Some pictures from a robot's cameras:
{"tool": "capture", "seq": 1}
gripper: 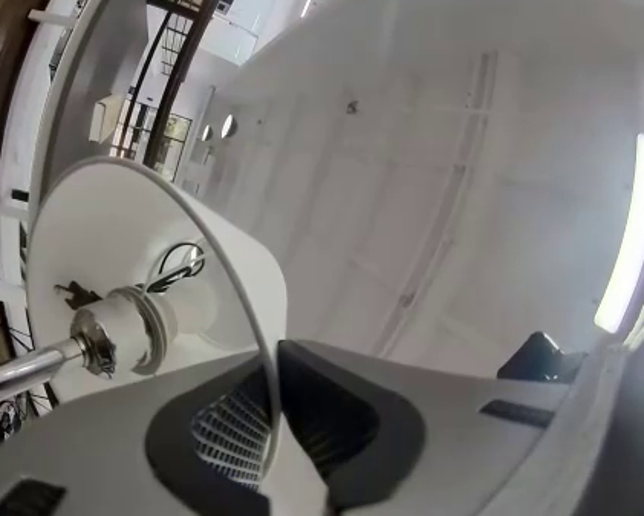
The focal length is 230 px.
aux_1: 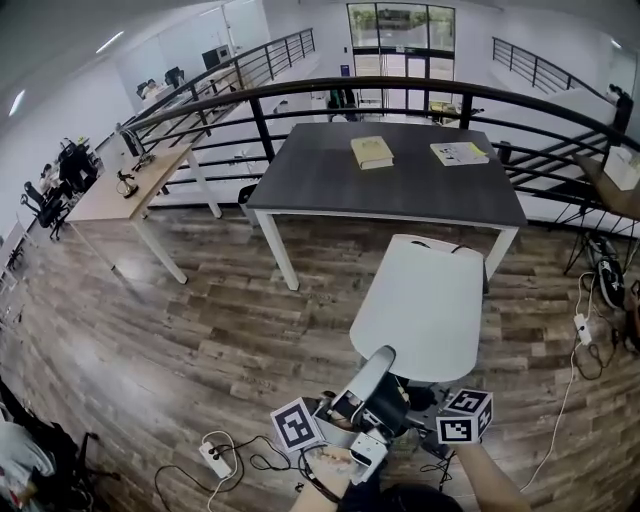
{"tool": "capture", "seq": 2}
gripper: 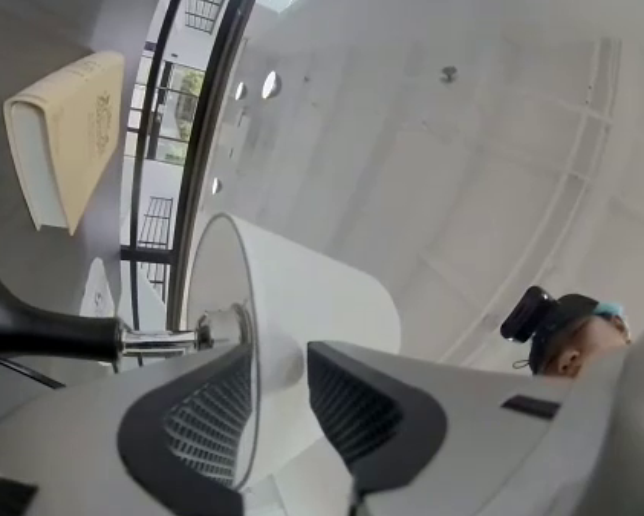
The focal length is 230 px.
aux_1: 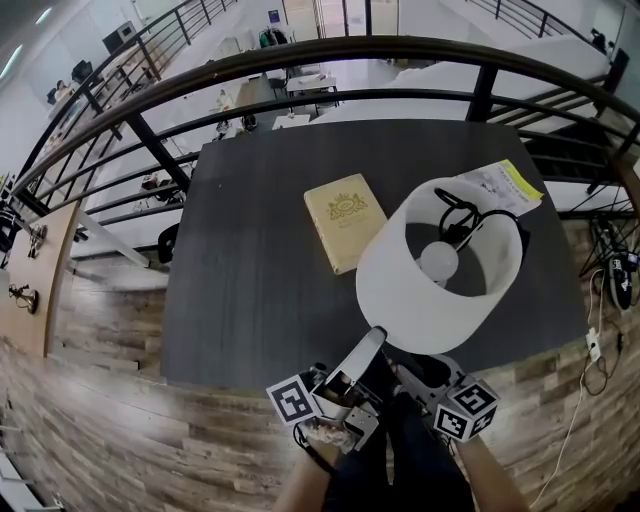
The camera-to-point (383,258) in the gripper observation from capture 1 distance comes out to 2.82m.
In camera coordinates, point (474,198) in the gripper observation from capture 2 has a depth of 2.25m.
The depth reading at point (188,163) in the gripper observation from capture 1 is 6.21m.
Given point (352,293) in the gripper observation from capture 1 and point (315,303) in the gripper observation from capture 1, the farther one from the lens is point (315,303) in the gripper observation from capture 1.
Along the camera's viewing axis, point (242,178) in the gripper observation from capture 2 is 5.91m out.
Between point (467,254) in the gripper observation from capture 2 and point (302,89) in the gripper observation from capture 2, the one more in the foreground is point (467,254) in the gripper observation from capture 2.
